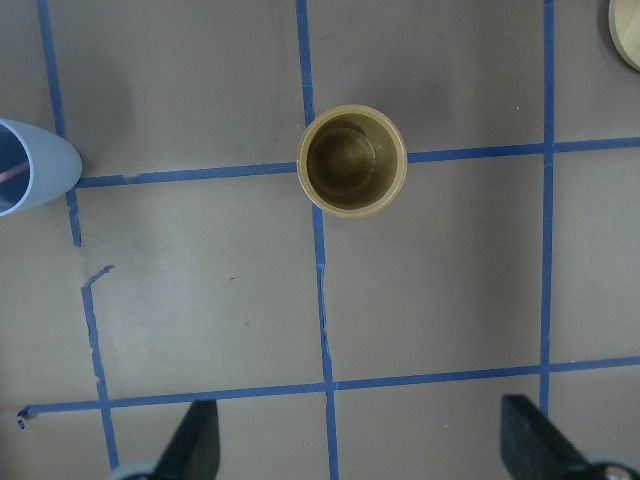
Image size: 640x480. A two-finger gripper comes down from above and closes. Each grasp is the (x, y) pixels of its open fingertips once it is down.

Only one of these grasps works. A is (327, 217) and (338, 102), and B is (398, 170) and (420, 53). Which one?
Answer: A

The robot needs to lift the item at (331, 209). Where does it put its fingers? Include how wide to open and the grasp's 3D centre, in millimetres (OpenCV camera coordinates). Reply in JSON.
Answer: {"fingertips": [[291, 152], [406, 143]], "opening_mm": 90, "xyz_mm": [18, -70, 360]}

